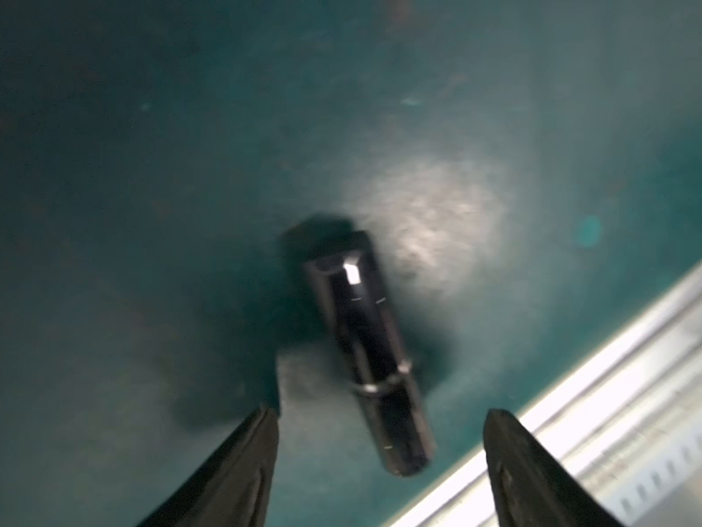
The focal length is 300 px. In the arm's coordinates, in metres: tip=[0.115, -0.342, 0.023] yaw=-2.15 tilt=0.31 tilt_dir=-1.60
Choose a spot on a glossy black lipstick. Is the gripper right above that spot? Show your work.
Glossy black lipstick: at (368, 351)
Going straight down, the gripper lands at: (381, 426)
Error right in the picture ≈ -0.004 m
Error up in the picture ≈ 0.026 m
Picture right, in the arm's axes = (cos(yaw), sin(yaw)) = (cos(-2.15), sin(-2.15)) = (-0.547, -0.837)
Picture up, in the arm's axes = (-sin(yaw), cos(yaw)) = (0.837, -0.547)
Move = error right · picture right + error up · picture up = -0.004 · (-0.547, -0.837) + 0.026 · (0.837, -0.547) = (0.024, -0.011) m
Goal = tip + move = (0.115, -0.342) + (0.024, -0.011) = (0.139, -0.353) m
Length of the move = √(0.024² + (-0.011)²) = 0.026 m
Lined up (within 0.02 m)? 0.026 ≥ 0.02, so no
